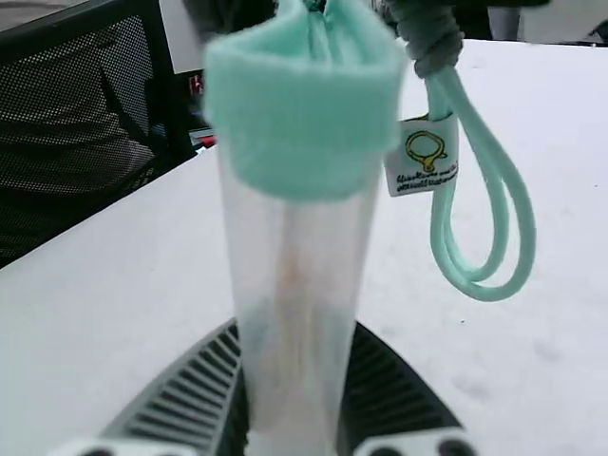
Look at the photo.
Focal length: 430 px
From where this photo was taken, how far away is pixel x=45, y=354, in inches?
The depth is 11.2 inches.
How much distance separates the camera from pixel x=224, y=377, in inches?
The depth is 5.0 inches.
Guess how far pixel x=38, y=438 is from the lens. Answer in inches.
Around 9.6 inches.
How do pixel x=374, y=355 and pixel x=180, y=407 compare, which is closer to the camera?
Pixel x=180, y=407 is the nearer one.
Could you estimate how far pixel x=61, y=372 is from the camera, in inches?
It's about 10.7 inches away.
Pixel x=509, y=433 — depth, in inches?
Estimated at 8.3 inches.
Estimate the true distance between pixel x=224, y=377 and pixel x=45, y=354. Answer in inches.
I'd say 8.6 inches.
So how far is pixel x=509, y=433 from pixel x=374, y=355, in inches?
Straight line: 5.0 inches.
